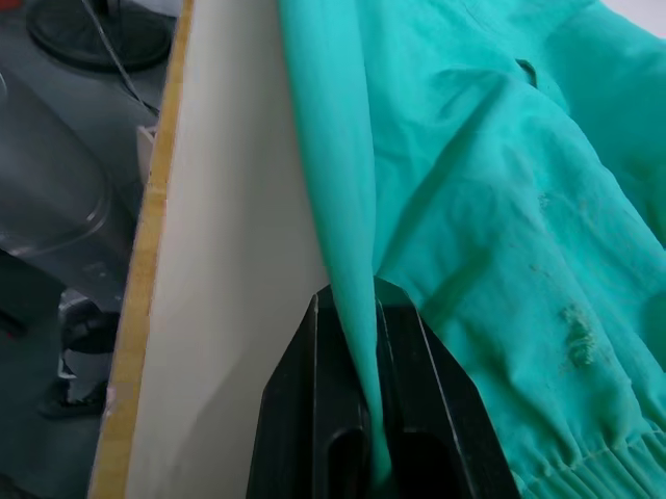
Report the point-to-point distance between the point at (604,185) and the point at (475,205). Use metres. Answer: 0.043
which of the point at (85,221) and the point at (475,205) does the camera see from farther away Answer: point at (85,221)
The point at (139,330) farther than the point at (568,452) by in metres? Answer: 0.028
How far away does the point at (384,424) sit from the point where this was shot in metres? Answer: 0.061
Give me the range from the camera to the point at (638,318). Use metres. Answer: 0.099
